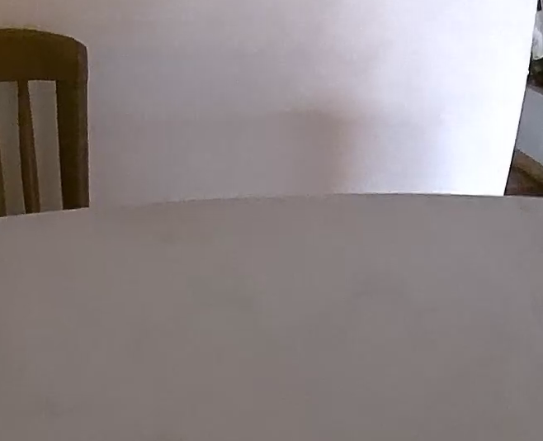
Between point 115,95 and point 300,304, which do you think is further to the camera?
point 115,95

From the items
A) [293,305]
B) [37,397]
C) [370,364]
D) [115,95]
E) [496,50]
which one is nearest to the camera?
[37,397]

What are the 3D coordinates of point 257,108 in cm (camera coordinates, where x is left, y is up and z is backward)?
(2.0, 18.6, -101.6)

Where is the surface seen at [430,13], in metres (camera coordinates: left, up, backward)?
(-0.289, 0.376, -1.042)

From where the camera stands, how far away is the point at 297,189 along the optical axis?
3.627 feet

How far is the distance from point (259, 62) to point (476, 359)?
2.663 ft

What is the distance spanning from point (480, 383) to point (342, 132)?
0.889 m

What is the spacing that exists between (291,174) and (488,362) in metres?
0.863

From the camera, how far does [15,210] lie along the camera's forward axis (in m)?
0.867

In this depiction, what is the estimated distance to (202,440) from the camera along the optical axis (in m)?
0.185

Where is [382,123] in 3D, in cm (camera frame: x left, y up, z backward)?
(-20.2, 18.0, -110.6)

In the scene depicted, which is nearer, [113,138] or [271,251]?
[271,251]

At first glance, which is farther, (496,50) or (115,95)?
(496,50)

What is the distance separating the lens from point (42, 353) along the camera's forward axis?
0.703ft

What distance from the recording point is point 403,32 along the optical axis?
1.041m

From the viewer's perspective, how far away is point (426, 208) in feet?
1.191

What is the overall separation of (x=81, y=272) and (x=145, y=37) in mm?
716

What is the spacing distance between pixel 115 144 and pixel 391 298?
766mm

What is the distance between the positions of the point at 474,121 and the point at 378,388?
105.7 centimetres

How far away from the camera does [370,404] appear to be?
209mm

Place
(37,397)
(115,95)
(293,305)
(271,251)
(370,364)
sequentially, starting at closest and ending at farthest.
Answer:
(37,397) → (370,364) → (293,305) → (271,251) → (115,95)

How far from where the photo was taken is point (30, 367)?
0.680 feet

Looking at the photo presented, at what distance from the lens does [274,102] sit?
102.1cm
